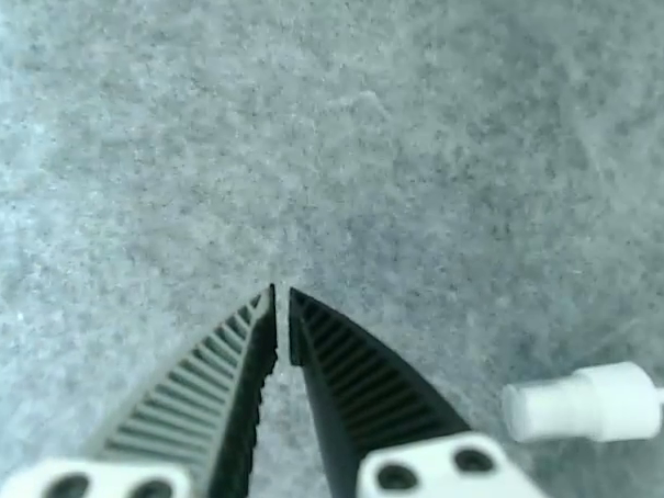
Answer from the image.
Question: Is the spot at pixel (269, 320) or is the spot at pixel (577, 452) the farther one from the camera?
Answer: spot at pixel (577, 452)

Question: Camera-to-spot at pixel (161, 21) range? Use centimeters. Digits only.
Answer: 15

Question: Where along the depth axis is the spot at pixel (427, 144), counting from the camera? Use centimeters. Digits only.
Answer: 15

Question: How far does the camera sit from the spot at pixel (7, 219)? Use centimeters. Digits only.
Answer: 15

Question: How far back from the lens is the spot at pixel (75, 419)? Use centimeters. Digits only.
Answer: 16

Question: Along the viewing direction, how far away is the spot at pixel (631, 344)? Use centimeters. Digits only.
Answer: 16

